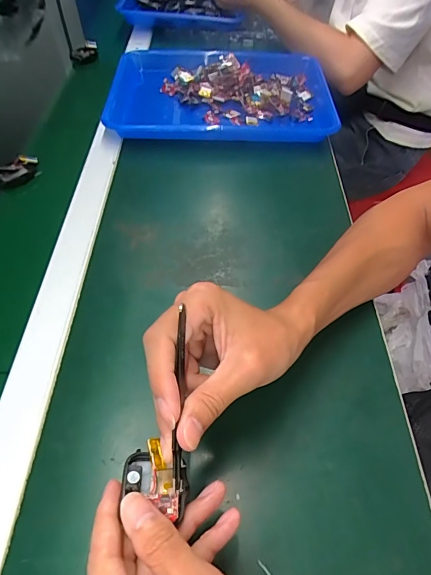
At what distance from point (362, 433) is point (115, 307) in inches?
9.94

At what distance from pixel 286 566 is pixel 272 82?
662mm

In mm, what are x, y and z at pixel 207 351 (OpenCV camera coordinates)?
(-6, 49, 293)

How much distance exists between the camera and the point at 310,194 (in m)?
0.50

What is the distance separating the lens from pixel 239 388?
238 millimetres

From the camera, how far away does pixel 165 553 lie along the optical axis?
0.18 meters

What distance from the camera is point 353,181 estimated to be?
929 millimetres

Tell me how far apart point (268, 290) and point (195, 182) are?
0.684ft

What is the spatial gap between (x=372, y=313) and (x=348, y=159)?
0.62m

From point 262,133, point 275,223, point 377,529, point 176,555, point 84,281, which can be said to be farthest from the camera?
point 262,133

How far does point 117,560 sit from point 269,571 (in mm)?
117

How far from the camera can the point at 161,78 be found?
69.4 centimetres

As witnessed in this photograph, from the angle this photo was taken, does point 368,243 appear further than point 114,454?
Yes

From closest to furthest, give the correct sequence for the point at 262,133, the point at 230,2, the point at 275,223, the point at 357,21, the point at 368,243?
the point at 368,243
the point at 275,223
the point at 262,133
the point at 357,21
the point at 230,2

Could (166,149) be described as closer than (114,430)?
No

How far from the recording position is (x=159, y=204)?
0.50m

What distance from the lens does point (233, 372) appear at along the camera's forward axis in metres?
0.24

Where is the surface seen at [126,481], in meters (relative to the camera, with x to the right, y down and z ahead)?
(-0.053, 0.116, 0.228)

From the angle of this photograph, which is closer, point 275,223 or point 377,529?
point 377,529

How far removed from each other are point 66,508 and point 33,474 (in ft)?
0.12

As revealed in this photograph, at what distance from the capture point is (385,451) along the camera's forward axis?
0.974 feet

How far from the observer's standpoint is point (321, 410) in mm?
318

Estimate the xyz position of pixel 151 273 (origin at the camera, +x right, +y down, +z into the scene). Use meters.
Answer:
(-0.067, -0.014, 0.421)
